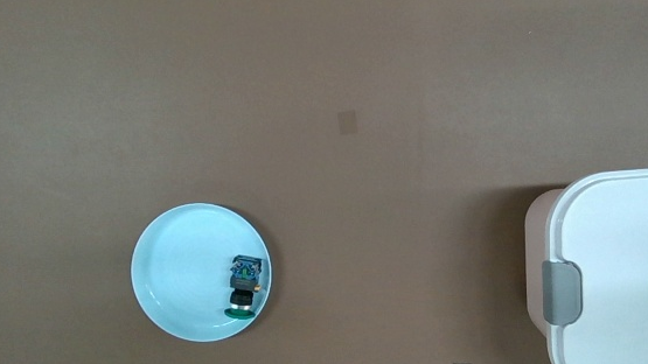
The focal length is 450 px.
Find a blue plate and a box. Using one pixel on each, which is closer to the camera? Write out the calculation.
Blue plate: at (181, 274), depth: about 60.6 cm
Box: at (636, 291), depth: about 45.0 cm
Comparison: 45.0 < 60.6
Closer to the camera: box
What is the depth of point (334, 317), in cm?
61.4
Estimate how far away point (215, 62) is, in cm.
58.9
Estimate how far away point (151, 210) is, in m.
0.604
